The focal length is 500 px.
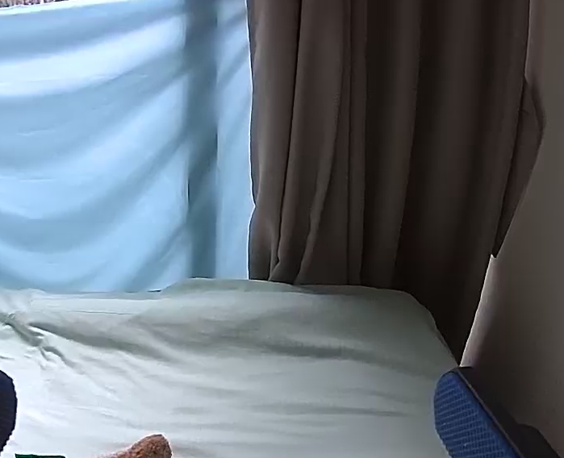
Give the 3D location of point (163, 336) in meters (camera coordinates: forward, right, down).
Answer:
(0.820, -0.202, 0.187)

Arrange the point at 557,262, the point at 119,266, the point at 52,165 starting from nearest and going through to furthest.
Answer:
the point at 557,262 → the point at 52,165 → the point at 119,266

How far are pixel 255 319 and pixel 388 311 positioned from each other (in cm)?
25.0

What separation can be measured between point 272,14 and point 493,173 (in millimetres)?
493

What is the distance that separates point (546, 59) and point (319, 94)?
1.408 feet

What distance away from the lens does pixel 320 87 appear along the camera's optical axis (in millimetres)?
773

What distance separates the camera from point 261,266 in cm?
102.4

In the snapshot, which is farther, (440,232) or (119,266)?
(119,266)

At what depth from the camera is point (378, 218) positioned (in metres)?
0.991

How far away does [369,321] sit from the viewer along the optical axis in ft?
2.868

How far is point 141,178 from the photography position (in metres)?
1.093

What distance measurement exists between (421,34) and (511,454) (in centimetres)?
80.5

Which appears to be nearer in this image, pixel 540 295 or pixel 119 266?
pixel 540 295

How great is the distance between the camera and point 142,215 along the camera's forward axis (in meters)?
1.134

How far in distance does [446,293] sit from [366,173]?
1.128 feet

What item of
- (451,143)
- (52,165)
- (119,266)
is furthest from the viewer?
(119,266)

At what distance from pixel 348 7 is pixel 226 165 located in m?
0.508

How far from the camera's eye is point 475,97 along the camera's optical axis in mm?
801

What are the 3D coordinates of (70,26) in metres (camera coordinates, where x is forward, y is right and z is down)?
(0.917, -0.439, -0.436)

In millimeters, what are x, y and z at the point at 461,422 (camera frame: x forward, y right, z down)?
(108, 44, 46)

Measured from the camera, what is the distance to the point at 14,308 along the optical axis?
833 mm

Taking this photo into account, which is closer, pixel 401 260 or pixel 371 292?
pixel 371 292

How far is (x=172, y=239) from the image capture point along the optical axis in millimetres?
1173
